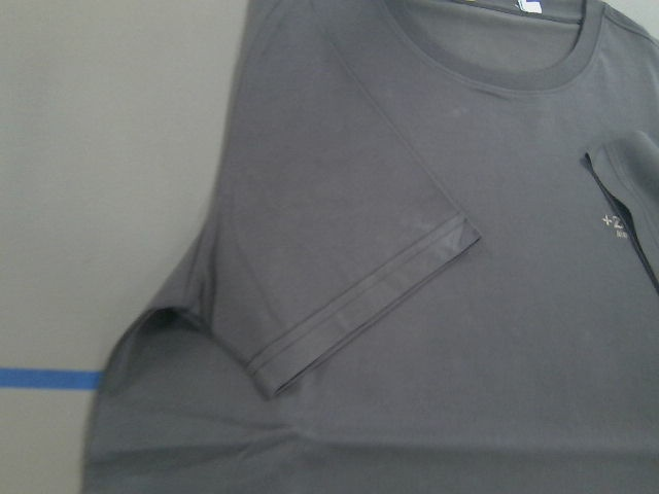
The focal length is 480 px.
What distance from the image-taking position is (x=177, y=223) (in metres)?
0.287

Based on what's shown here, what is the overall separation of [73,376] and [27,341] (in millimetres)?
31

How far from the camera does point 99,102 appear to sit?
301 mm

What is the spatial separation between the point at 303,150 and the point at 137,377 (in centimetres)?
17.0

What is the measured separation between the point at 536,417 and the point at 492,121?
206mm

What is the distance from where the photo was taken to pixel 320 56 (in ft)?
1.123

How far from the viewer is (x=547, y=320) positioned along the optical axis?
312 mm

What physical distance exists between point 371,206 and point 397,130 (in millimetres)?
63

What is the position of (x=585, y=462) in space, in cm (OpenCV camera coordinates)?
(15.4, 12.8, 28.8)

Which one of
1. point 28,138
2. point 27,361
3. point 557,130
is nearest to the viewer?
point 27,361

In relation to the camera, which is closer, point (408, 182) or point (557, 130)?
point (408, 182)

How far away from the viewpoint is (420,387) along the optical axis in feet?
0.928

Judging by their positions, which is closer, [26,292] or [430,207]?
[26,292]

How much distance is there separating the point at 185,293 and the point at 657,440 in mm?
305

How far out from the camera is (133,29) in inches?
12.62

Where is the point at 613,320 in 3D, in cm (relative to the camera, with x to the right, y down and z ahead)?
(19.0, 4.8, 32.0)

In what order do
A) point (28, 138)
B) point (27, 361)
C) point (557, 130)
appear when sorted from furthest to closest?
point (557, 130) → point (28, 138) → point (27, 361)

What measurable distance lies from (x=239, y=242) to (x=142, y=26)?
0.166 m

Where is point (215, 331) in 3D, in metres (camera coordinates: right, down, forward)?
(-0.065, 0.046, 0.271)

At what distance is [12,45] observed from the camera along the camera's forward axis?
0.300m

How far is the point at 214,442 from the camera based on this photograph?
10.02 inches

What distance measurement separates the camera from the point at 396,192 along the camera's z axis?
0.320 m

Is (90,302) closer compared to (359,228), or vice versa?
(90,302)
